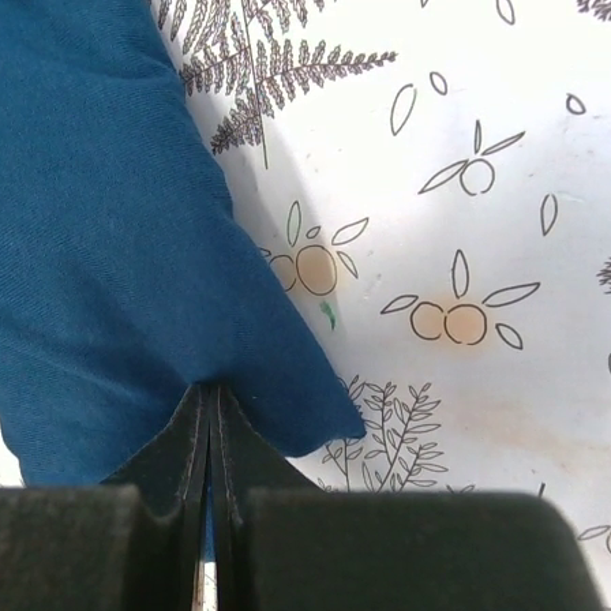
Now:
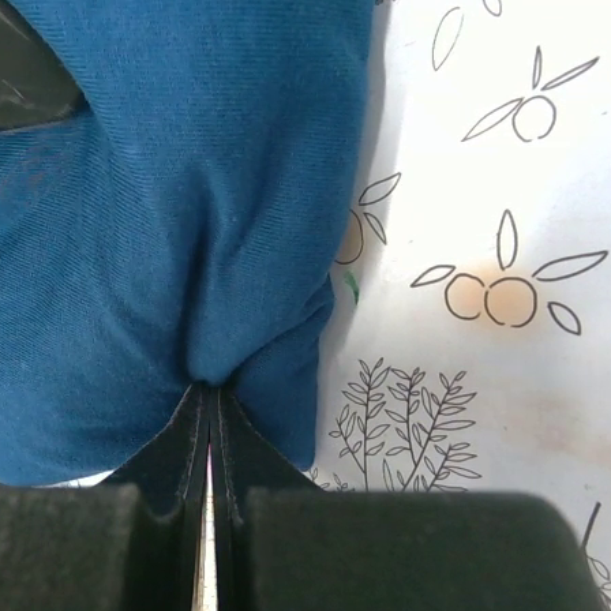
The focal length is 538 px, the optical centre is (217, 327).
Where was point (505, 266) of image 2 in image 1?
[459, 295]
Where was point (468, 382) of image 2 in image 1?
[433, 392]
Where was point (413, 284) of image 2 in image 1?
[383, 311]
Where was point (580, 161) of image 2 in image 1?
[515, 212]
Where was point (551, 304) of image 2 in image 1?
[498, 325]
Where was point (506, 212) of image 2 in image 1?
[458, 251]
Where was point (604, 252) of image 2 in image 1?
[537, 284]
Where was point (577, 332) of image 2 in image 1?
[520, 347]
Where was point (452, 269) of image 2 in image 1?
[415, 298]
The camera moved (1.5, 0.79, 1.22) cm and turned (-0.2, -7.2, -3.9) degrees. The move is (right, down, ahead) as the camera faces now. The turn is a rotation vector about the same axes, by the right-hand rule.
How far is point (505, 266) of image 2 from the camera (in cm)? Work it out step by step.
In image 1: (459, 295)
Lens distortion: small
Without the rotation = (459, 295) rotated by (0.2, 7.2, 3.9) degrees = (547, 311)
Parallax in y = 311 − 266 = 45 px
Pixels from centre = 311 − 327 = -16 px
Depth = (focal length × move down − pixels from centre × move ahead) / parallax = (538 × 0.79 − (-16) × 1.22) / 45 = (425.02 − (-19.52)) / 45 = 444.54 / 45 = 9.9 cm
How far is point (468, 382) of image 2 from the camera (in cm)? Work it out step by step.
In image 1: (433, 392)
Lens distortion: small
Without the rotation = (433, 392) rotated by (0.2, 7.2, 3.9) degrees = (511, 412)
Parallax in x = 511 − 468 = 43 px
Pixels from centre = 511 − 217 = 294 px
Depth = (focal length × move right − pixels from centre × move ahead) / parallax = (538 × 1.5 − 294 × 1.22) / 43 = (807 − 358.68) / 43 = 448.32 / 43 = 10.4 cm
